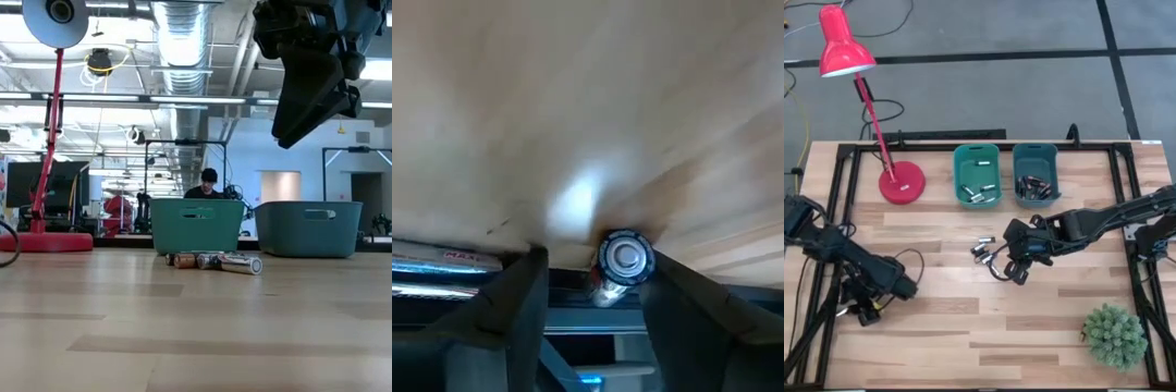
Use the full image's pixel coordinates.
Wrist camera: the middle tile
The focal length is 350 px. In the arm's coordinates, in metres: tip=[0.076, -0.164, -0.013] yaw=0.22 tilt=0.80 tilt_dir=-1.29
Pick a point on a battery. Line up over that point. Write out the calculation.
Battery: at (623, 262)
Going straight down, the gripper lands at: (590, 249)
Error right in the image ≈ 0.006 m
Error up in the image ≈ 0.021 m (measured parallel to the ground, though from here the point appears below the landing spot)
Image right, in the arm's axes = (cos(yaw), sin(yaw)) = (cos(0.22), sin(0.22)) = (0.976, 0.218)
Image up, in the arm's axes = (-sin(yaw), cos(yaw)) = (-0.218, 0.976)
Move = error right × image right + error up × image up = 0.006 × (0.976, 0.218) + 0.021 × (-0.218, 0.976) = (0.001, 0.022) m
Target = tip + move = (0.076, -0.164) + (0.001, 0.022) = (0.077, -0.142) m
Length of the move = √(0.001² + 0.022²) = 0.022 m
Lined up before moving (within 0.02 m)? 0.022 ≥ 0.02, so no
